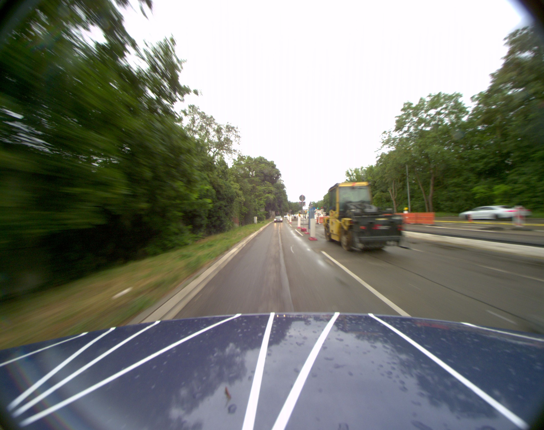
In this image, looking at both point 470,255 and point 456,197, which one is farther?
point 456,197

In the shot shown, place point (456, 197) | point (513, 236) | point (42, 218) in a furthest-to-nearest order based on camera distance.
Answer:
point (456, 197) → point (513, 236) → point (42, 218)

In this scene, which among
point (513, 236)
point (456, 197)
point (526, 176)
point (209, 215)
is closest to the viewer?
point (513, 236)

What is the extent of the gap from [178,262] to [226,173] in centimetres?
2333

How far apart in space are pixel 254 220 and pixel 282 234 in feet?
79.6

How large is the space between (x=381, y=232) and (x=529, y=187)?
2526 centimetres

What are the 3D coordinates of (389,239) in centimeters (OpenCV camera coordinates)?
(392, 74, 647)

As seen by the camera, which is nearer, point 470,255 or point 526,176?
point 470,255

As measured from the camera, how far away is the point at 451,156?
23.5 m

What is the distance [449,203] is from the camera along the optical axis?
26072 mm

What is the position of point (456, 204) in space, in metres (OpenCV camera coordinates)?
(24.44, -1.72, 25.44)

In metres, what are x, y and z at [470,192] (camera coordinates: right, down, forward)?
(25.42, -3.24, 24.63)

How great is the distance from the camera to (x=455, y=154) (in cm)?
2709

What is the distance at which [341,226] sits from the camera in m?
8.49

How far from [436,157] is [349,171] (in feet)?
97.5

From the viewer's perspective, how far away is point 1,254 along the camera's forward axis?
5.27m

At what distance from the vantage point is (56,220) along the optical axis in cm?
336

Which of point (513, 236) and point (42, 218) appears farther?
point (513, 236)

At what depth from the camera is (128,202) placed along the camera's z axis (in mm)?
5749

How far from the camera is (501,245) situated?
7.67m

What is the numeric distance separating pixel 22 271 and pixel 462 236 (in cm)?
1772

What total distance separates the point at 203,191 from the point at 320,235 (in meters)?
9.24

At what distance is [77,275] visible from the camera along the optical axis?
6.92 m
